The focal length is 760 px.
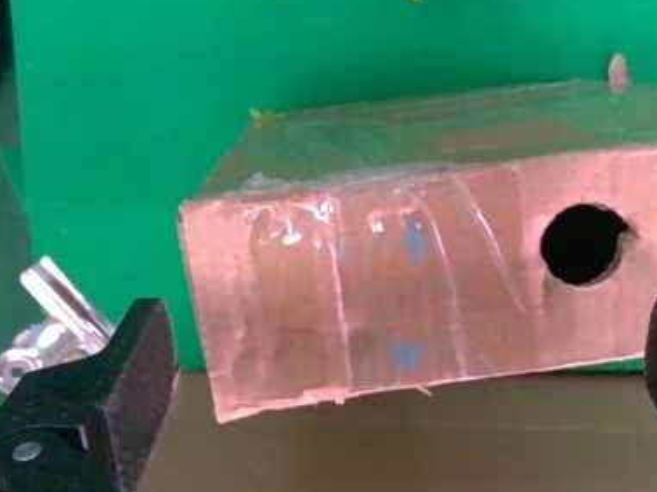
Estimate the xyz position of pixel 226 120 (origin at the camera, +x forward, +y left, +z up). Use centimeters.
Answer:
(40.2, 5.3, 6.6)

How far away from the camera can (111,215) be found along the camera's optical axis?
0.417m

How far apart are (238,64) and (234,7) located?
2.8cm

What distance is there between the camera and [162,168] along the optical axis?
1.345ft

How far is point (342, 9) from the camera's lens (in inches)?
15.19

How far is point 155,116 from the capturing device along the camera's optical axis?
403 mm

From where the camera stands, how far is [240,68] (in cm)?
39.6

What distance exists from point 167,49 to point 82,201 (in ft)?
0.309

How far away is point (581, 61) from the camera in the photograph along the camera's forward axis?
15.17 inches

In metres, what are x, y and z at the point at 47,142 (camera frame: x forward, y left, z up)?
(0.408, 0.148, 0.054)

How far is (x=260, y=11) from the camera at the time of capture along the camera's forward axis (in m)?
0.388

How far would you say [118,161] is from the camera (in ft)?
1.345

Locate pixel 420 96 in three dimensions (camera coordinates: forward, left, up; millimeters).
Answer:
(394, -48, 78)

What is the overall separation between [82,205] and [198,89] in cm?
9.0

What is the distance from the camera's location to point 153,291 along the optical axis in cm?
42.7
